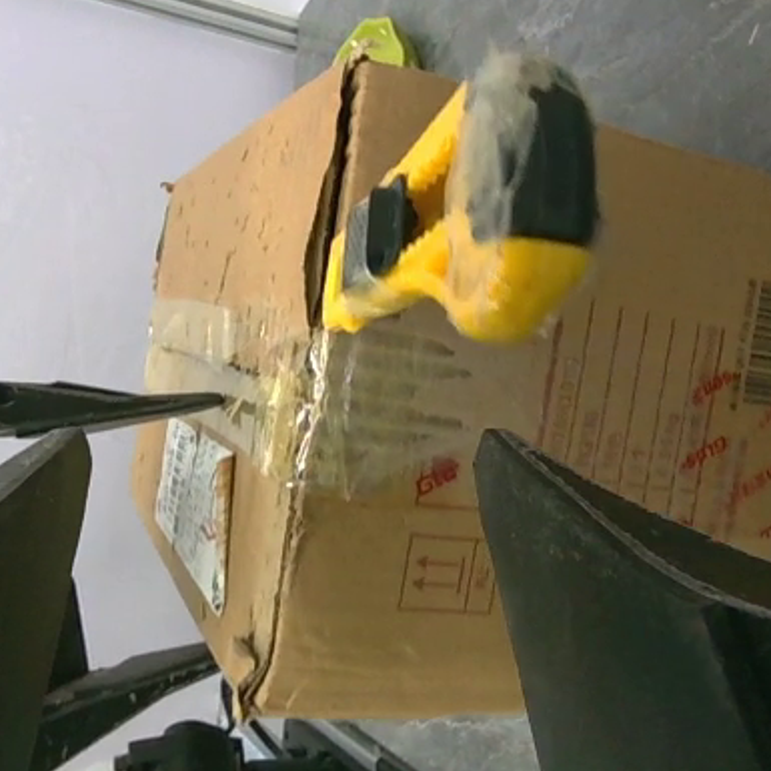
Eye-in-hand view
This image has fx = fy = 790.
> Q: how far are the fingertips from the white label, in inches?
Something like 6.6 inches.
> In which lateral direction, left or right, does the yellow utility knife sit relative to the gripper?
My answer: right.
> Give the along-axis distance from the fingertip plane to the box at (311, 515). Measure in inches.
About 0.6 inches.
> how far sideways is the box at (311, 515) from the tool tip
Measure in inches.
Close to 0.3 inches to the right.
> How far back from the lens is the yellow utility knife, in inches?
Estimated at 3.1 inches.
